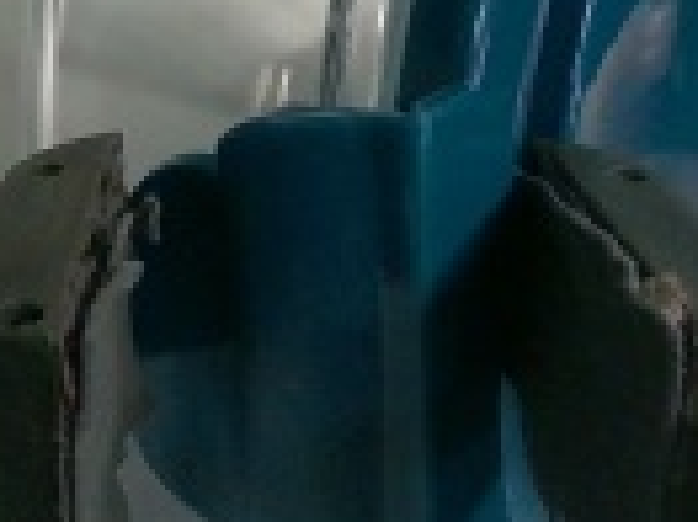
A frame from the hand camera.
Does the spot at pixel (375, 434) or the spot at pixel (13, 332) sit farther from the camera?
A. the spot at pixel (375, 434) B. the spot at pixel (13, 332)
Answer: A.
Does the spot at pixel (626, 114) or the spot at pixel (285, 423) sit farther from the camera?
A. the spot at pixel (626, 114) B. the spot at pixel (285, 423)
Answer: A.
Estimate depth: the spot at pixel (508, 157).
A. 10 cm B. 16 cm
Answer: A.
